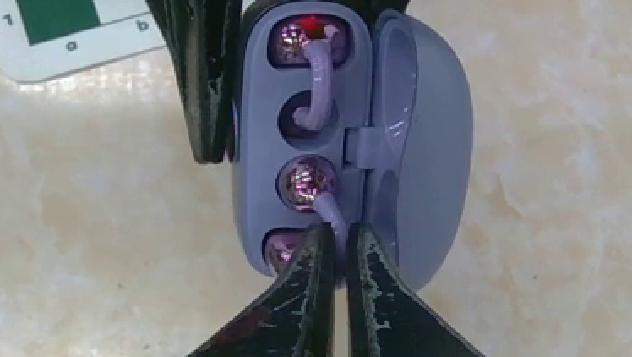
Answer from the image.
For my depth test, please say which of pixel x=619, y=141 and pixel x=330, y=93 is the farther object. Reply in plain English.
In this photo, of pixel x=619, y=141 and pixel x=330, y=93, the more distant one is pixel x=619, y=141.

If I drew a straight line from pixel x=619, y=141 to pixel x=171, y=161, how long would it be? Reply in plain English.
The distance separating pixel x=619, y=141 and pixel x=171, y=161 is roughly 249mm.

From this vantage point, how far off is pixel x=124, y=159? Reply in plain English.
The camera sees pixel x=124, y=159 at a depth of 371mm.

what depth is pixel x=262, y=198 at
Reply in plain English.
Relative to the camera, pixel x=262, y=198 sits at a depth of 155mm.

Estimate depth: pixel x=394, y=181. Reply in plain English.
Judging by eye, pixel x=394, y=181 is 146mm from the camera.

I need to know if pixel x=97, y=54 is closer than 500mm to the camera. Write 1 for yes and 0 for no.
1

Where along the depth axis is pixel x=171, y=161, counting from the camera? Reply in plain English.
Judging by eye, pixel x=171, y=161 is 374mm from the camera.

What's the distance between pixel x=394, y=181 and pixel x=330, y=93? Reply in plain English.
Taking depth into account, pixel x=394, y=181 and pixel x=330, y=93 are 22mm apart.

